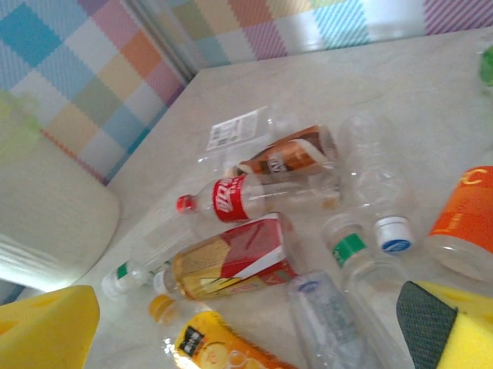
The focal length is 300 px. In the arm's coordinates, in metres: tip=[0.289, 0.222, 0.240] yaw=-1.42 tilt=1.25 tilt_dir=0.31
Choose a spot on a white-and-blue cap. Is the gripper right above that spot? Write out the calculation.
White-and-blue cap: pixel (394, 234)
Spot straight below the gripper: below the picture
Error right in the picture ≈ 0.056 m
Error up in the picture ≈ 0.114 m
Picture right, in the arm's axes = (cos(yaw), sin(yaw)) = (cos(-1.42), sin(-1.42)) = (0.150, -0.989)
Picture up, in the arm's axes = (-sin(yaw), cos(yaw)) = (0.989, 0.150)
Move = error right · picture right + error up · picture up = 0.056 · (0.150, -0.989) + 0.114 · (0.989, 0.150) = (0.121, -0.038) m
Target = tip + move = (0.289, 0.222) + (0.121, -0.038) = (0.410, 0.184) m
Length of the move = √(0.121² + (-0.038)²) = 0.127 m
Lined up (within 0.02 m)? 0.127 ≥ 0.02, so no
